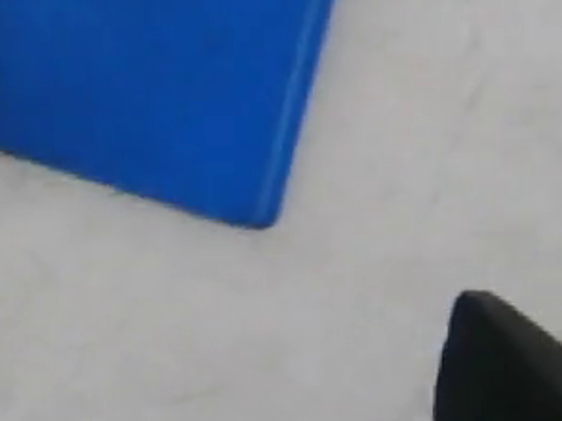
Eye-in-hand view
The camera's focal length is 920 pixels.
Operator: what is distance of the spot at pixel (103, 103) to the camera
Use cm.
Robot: Roughly 18.3 cm.
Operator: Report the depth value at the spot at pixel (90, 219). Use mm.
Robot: It's 203 mm away.
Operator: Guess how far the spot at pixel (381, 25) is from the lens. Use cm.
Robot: About 18.2 cm from the camera.
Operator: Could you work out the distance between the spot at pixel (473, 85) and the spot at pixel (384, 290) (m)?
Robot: ~0.042 m
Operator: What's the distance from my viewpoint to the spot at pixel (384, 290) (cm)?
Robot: Around 18.3 cm.
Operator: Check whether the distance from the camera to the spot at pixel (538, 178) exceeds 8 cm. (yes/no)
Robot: Yes.
